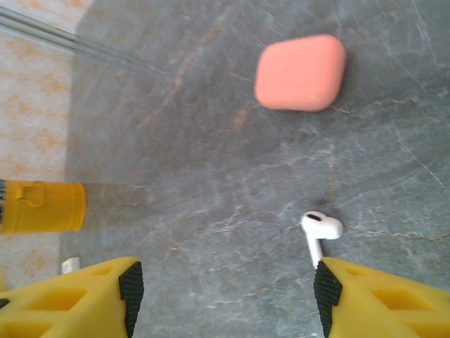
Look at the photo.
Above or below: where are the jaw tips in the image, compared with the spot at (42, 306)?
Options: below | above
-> above
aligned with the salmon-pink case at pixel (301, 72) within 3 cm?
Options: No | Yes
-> No
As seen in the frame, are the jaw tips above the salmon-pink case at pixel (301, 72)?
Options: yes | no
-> no
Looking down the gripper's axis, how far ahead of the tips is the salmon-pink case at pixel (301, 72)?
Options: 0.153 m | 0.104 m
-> 0.104 m
